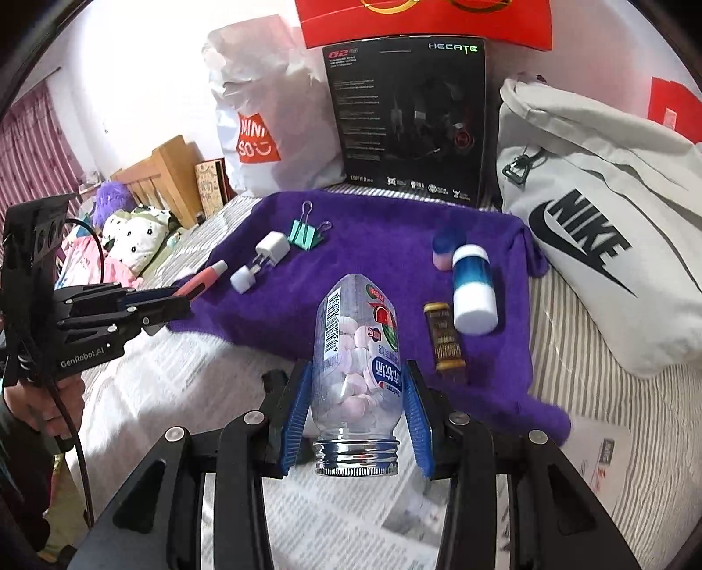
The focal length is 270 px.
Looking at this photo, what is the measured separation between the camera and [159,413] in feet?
0.633

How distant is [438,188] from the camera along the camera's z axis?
337mm

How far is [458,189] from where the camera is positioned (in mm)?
322

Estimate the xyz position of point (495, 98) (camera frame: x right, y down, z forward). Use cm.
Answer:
(16.0, -23.2, 21.9)

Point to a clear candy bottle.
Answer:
[358,351]

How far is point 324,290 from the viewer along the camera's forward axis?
0.263m

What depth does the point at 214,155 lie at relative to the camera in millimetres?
666

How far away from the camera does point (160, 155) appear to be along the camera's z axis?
0.585 m

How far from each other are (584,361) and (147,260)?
1.240 m

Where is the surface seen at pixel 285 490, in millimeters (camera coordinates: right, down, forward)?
(-50, 136, 151)

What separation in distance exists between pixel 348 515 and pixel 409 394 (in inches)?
4.58

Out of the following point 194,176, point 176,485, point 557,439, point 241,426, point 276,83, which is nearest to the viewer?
point 176,485

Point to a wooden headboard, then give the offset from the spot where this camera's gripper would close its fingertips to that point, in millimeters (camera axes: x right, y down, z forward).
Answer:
(171, 176), offset (-594, -429, 519)

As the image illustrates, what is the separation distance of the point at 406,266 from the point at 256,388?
183 mm

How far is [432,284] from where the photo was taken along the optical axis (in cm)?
24.7

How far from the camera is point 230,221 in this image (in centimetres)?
40.7

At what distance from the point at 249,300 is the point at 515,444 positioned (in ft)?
0.872

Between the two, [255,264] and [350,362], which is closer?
[350,362]

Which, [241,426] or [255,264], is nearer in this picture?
[241,426]
